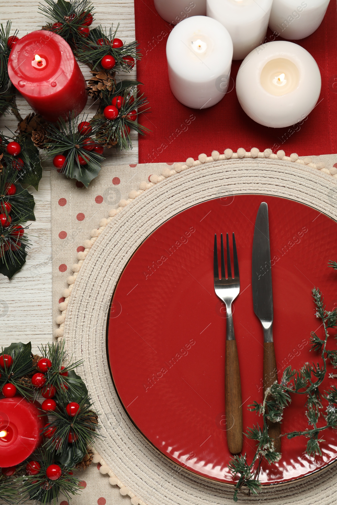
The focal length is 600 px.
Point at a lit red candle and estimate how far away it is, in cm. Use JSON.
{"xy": [47, 75], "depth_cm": 53.0}
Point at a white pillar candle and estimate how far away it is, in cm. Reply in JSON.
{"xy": [199, 61], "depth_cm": 52.9}
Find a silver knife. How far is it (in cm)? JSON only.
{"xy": [265, 304], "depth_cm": 53.8}
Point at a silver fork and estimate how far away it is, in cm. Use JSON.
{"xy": [232, 356], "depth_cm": 52.8}
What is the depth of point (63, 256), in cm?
57.7
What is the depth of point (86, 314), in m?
0.56
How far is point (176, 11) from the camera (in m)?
0.57
